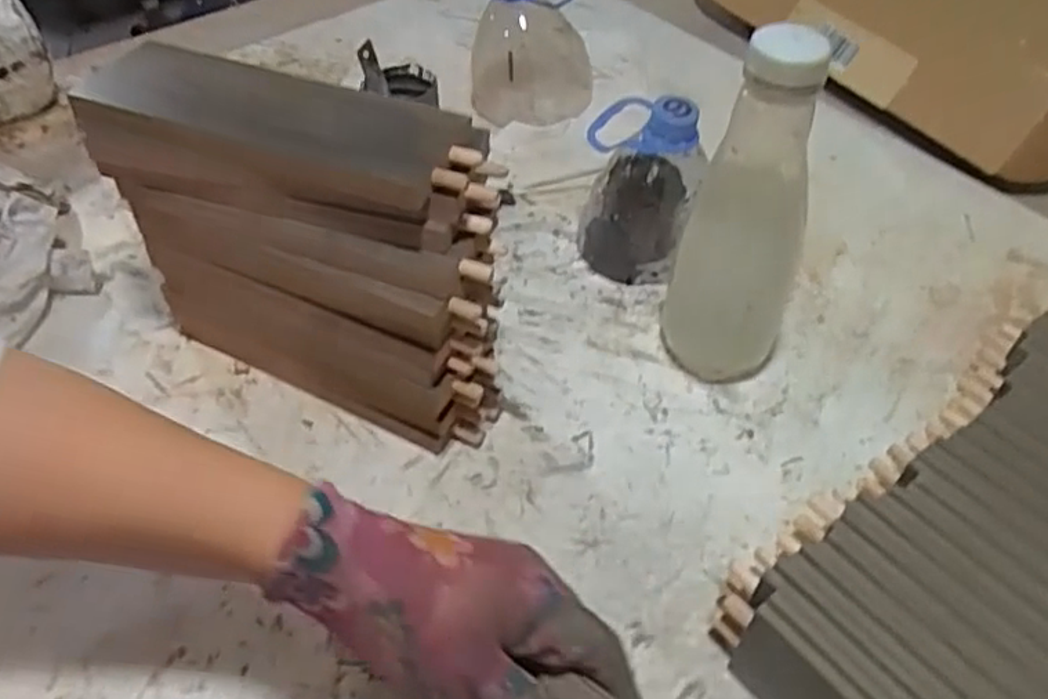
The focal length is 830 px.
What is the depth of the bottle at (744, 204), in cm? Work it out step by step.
Edge pixels: (801, 25), (703, 381)
True size ≈ 21.3 cm
Size in pixels = √((801 − 703)² + (381 − 25)²) = 369 px
Depth = focal length × true size / size in pixels = 830 × 21.3 / 369 = 47.9 cm
